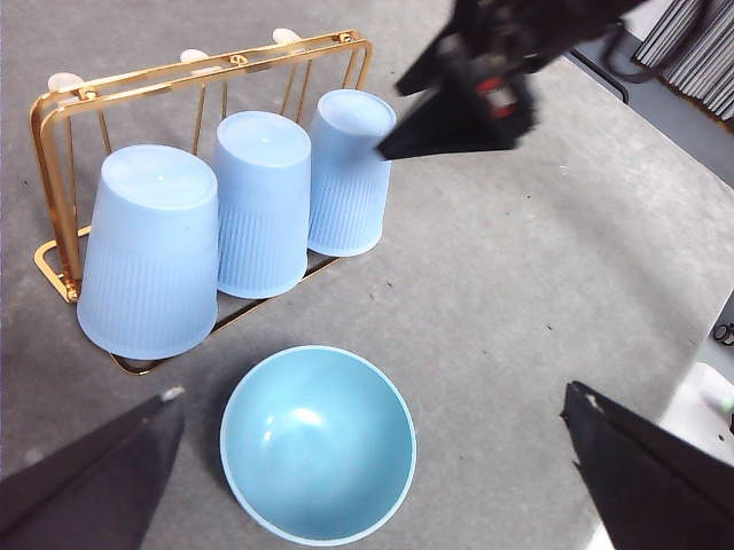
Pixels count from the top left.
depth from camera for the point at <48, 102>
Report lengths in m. 0.249 m
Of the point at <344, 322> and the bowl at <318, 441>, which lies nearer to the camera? The bowl at <318, 441>
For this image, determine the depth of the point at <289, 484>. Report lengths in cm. 33.8 cm
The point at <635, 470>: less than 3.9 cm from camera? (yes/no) No
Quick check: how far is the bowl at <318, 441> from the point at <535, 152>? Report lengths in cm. 50.3 cm
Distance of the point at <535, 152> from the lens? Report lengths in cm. 69.4 cm
